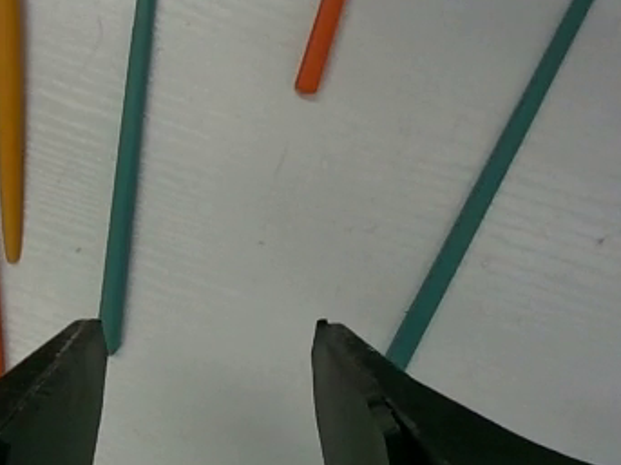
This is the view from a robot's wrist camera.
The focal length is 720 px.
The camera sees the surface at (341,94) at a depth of 8.7 inches.
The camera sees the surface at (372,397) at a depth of 4.0 inches.
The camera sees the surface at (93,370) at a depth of 5.2 inches.
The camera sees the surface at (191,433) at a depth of 9.1 inches.
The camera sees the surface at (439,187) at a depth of 9.0 inches.
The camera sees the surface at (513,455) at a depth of 3.2 inches.
